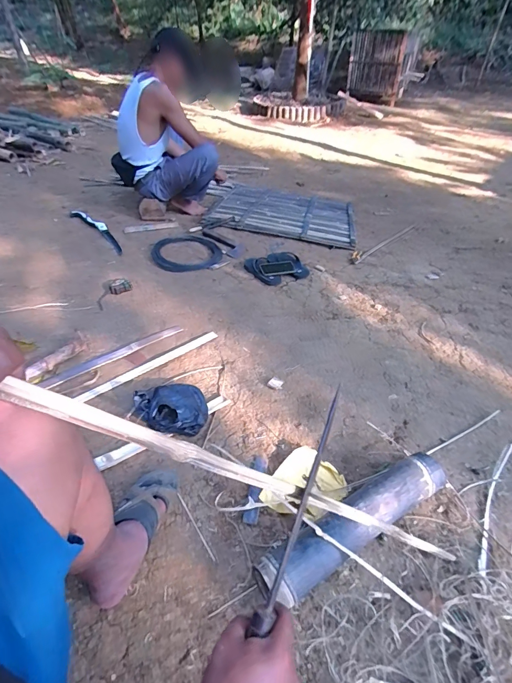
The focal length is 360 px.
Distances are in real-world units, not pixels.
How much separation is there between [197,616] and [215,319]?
0.956 meters

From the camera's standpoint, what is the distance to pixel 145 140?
5.977 ft

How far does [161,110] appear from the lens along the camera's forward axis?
65.55 inches

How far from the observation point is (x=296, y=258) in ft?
5.763

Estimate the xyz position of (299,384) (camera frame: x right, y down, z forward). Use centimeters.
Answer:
(14.0, 13.8, 115.1)

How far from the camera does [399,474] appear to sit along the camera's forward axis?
2.703 ft

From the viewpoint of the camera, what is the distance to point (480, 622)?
2.199 ft

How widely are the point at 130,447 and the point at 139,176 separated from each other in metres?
1.626

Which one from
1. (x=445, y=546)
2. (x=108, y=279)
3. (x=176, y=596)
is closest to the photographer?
(x=176, y=596)

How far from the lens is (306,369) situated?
1.208 metres

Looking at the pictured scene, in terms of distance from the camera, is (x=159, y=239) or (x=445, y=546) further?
(x=159, y=239)

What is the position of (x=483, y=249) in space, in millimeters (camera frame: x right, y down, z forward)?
(1424, -575, 2257)

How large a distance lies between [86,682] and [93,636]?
6.3 centimetres

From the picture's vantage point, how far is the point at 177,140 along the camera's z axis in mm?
2117

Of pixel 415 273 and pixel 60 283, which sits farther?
pixel 415 273

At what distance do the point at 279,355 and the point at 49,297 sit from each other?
3.195 ft

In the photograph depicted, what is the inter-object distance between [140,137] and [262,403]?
1.523 meters

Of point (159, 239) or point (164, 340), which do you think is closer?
point (164, 340)

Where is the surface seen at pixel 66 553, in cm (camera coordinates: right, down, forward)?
(-21.5, 24.1, 41.0)

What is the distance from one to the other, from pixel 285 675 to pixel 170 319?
1.190m

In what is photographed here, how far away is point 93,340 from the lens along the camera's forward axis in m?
1.272

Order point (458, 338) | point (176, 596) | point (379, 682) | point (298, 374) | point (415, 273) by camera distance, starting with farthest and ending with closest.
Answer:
point (415, 273) > point (458, 338) > point (298, 374) > point (176, 596) > point (379, 682)

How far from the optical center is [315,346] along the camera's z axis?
1.295 meters
